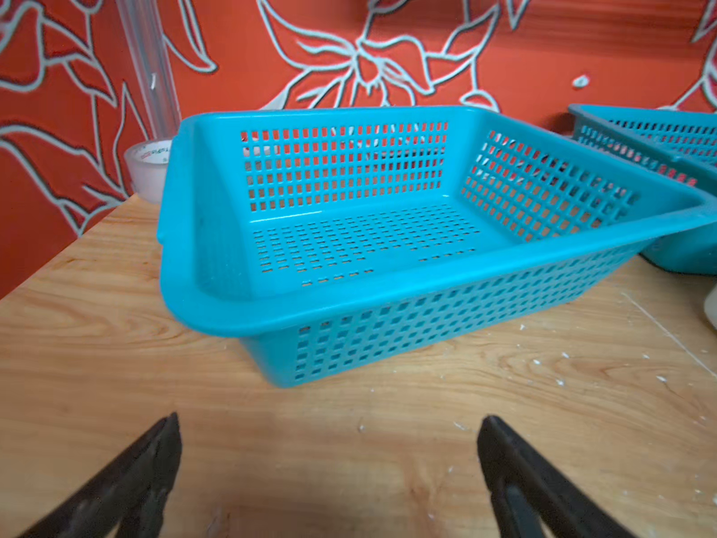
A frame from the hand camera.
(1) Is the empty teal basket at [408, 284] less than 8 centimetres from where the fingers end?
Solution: yep
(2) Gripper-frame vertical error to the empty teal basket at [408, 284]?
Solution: up by 2.3 centimetres
